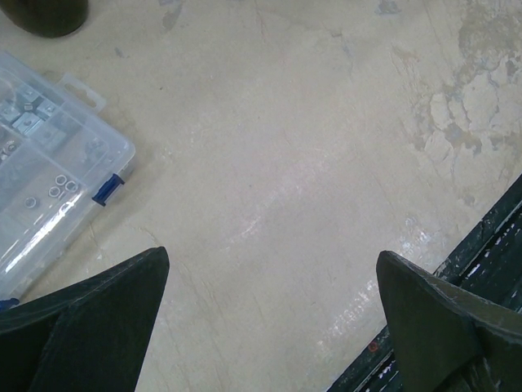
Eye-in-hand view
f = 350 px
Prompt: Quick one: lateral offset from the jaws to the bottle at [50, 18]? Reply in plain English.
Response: 206 millimetres left or so.

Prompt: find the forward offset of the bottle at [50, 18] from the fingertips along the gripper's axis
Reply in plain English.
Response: About 244 millimetres along the axis.

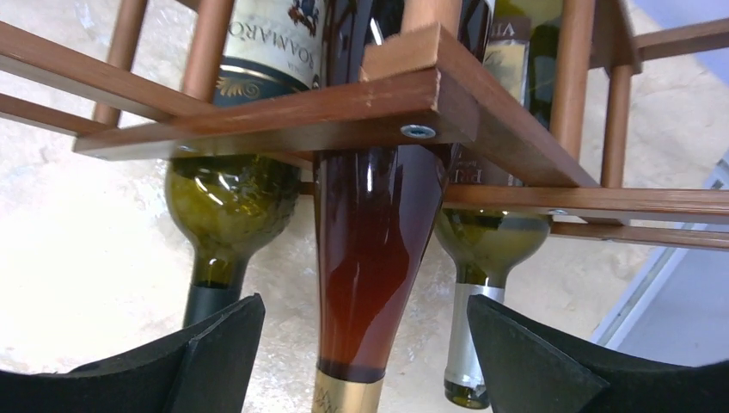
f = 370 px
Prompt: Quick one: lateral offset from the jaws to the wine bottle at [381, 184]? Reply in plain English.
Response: 6 millimetres right or so.

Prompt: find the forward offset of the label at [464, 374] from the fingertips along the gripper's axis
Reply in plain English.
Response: About 11 millimetres along the axis.

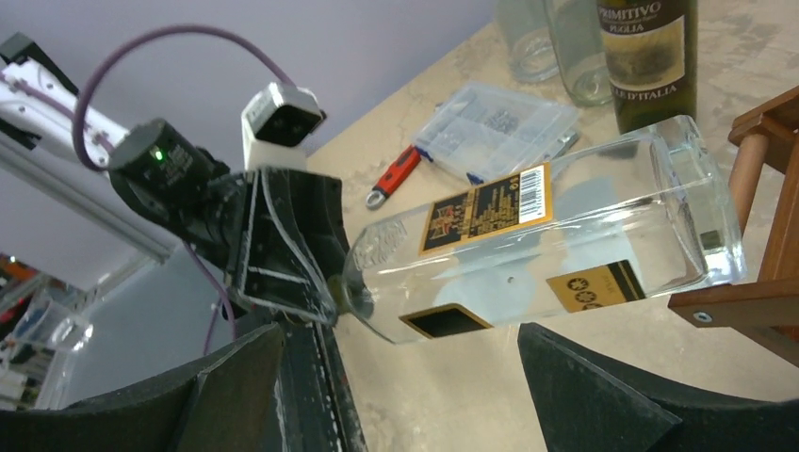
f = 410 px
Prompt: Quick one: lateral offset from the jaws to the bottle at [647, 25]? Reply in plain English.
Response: 205 millimetres right or so.

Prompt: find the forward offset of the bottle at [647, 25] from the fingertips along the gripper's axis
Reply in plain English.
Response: About 274 millimetres along the axis.

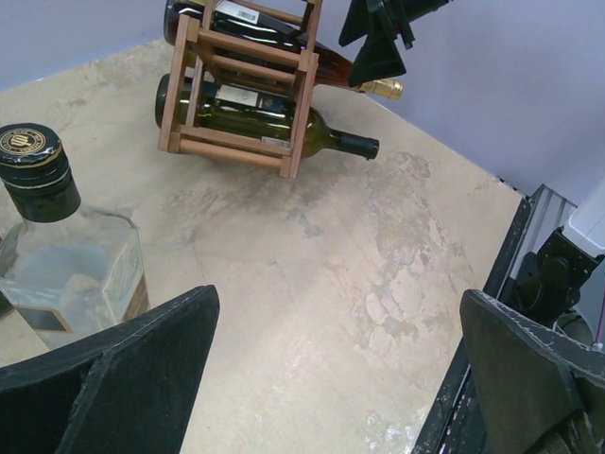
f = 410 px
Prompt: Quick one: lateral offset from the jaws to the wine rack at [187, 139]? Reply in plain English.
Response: 163 millimetres left or so.

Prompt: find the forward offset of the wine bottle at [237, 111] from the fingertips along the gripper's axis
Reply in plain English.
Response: About 374 millimetres along the axis.

